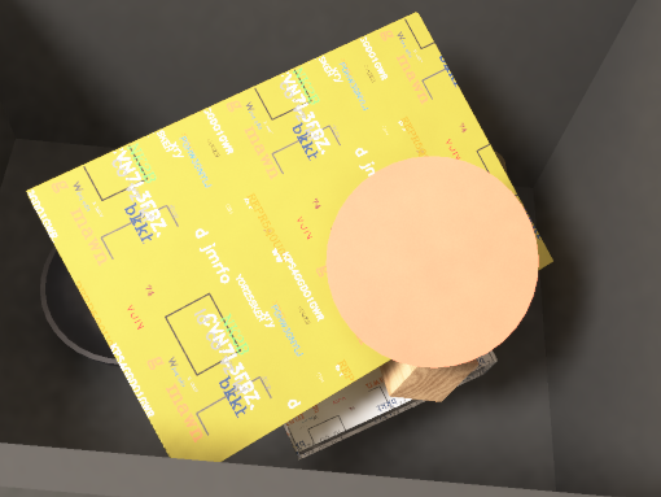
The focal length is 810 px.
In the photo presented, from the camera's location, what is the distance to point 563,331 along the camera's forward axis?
1.629 ft

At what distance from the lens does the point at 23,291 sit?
0.51 metres

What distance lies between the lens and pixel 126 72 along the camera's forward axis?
1.656 ft

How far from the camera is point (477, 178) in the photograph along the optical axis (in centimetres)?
37.3

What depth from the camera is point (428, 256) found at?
37.1 centimetres

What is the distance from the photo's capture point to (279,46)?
1.568ft

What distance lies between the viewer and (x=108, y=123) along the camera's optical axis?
0.55 metres

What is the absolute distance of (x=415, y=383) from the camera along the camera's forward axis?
1.289ft

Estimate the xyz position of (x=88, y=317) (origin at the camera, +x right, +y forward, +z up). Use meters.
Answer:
(-0.152, 0.503, -0.043)

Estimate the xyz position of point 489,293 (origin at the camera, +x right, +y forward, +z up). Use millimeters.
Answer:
(72, 370, -21)

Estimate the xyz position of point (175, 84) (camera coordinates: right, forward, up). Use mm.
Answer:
(-99, 513, 104)

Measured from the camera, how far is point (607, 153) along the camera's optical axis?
455mm
